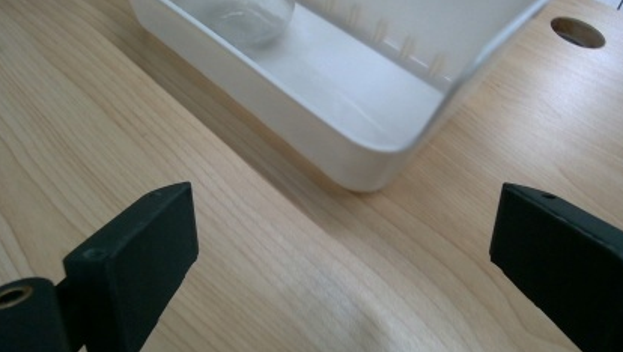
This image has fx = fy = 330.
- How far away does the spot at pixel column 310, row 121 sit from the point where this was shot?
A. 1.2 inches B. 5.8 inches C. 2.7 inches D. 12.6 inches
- B
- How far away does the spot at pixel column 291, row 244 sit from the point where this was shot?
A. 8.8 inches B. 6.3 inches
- B
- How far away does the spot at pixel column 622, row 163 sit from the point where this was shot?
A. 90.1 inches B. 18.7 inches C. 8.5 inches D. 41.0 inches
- C
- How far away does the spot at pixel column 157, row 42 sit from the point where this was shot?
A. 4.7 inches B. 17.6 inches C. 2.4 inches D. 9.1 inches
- D
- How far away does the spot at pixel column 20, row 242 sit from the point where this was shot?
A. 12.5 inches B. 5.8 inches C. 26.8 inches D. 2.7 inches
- B
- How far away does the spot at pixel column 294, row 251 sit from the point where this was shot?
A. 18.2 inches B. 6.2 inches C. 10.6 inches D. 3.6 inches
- B
